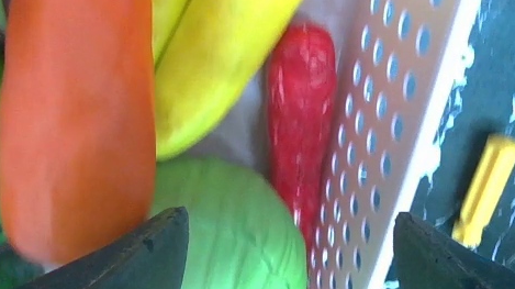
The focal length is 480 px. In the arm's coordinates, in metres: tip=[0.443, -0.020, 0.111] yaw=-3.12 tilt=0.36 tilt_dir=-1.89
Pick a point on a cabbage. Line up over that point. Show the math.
Cabbage: pixel (223, 275)
Going straight down, the gripper lands at: (271, 126)
Error right in the image ≈ -0.023 m
Error up in the image ≈ -0.034 m
Image right, in the arm's axes = (cos(yaw), sin(yaw)) = (cos(-3.12), sin(-3.12)) = (-1.000, -0.022)
Image up, in the arm's axes = (-sin(yaw), cos(yaw)) = (0.022, -1.000)
Move = error right · image right + error up · image up = -0.023 · (-1.000, -0.022) + (-0.034) · (0.022, -1.000) = (0.022, 0.035) m
Goal = tip + move = (0.443, -0.020) + (0.022, 0.035) = (0.465, 0.015) m
Distance to move = √(0.022² + 0.035²) = 0.041 m
Lined up already (within 0.02 m)? 0.041 ≥ 0.02, so no
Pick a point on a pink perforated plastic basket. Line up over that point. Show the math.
Pink perforated plastic basket: pixel (410, 59)
Going straight down, the gripper lands at: (271, 126)
Error right in the image ≈ 0.042 m
Error up in the image ≈ 0.043 m
Image right, in the arm's axes = (cos(yaw), sin(yaw)) = (cos(-3.12), sin(-3.12)) = (-1.000, -0.022)
Image up, in the arm's axes = (-sin(yaw), cos(yaw)) = (0.022, -1.000)
Move = error right · image right + error up · image up = 0.042 · (-1.000, -0.022) + 0.043 · (0.022, -1.000) = (-0.041, -0.044) m
Goal = tip + move = (0.443, -0.020) + (-0.041, -0.044) = (0.402, -0.064) m
Distance to move = √((-0.041)² + (-0.044)²) = 0.060 m
Lined up already (within 0.02 m)? 0.060 ≥ 0.02, so no
